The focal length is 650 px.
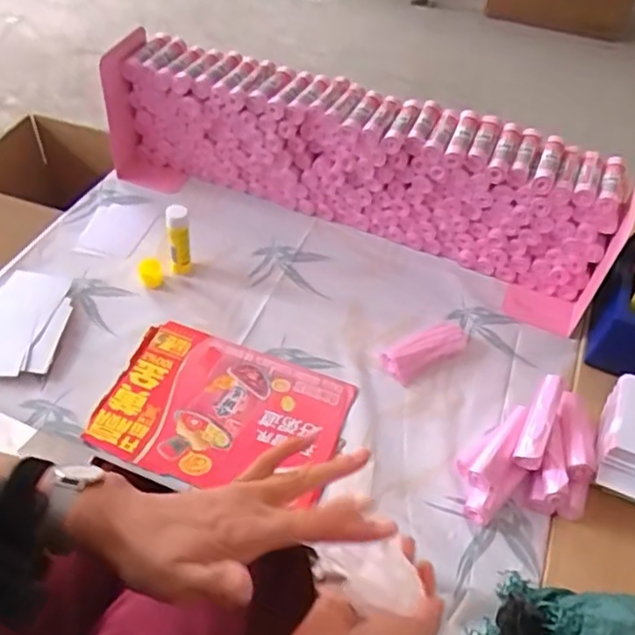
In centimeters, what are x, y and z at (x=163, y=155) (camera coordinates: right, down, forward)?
(-25.8, -27.2, 109.0)

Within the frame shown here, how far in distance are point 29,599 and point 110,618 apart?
22.9 centimetres

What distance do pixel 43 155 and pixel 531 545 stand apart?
1368mm

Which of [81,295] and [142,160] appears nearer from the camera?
[81,295]

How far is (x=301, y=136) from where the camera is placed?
3.177 ft

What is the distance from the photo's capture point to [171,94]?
1.000m

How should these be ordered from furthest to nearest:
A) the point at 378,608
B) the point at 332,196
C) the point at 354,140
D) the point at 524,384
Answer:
the point at 332,196
the point at 354,140
the point at 524,384
the point at 378,608

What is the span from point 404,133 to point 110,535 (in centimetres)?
68.9

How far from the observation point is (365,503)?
40.5cm

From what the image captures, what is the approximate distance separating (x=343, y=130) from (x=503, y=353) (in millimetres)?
385

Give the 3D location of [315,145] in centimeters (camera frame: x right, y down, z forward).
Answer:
(-0.3, -25.7, 96.8)

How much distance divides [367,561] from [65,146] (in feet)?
4.303

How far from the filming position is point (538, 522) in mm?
725

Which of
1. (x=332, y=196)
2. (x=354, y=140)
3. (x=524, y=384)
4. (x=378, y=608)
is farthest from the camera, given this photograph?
(x=332, y=196)

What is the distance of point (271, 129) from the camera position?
97.2 cm

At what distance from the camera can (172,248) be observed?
924 millimetres

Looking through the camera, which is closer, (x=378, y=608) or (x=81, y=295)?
(x=378, y=608)

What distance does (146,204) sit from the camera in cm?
101.5

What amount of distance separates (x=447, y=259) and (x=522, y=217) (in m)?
0.137

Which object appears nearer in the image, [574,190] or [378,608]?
[378,608]

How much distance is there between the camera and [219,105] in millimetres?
976

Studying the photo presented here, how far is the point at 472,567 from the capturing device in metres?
0.687

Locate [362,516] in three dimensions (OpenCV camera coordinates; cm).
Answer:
(2.8, 12.4, 40.7)
